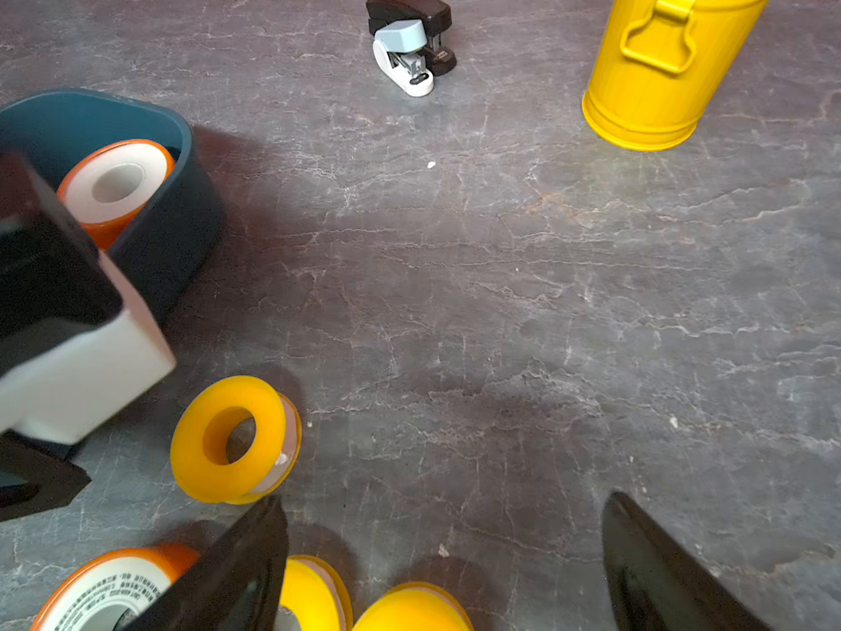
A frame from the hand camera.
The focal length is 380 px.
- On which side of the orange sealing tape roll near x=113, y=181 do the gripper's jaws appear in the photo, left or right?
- right
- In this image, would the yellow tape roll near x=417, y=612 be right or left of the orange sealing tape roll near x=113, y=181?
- right
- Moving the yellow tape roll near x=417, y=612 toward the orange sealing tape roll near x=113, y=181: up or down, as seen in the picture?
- up
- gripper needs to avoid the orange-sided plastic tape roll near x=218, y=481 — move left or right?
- right
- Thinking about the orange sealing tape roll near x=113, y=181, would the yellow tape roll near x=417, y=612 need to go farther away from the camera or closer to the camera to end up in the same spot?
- farther
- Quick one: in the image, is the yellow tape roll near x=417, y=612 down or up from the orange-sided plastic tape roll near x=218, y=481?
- down
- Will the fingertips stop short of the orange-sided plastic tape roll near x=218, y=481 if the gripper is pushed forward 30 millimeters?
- yep
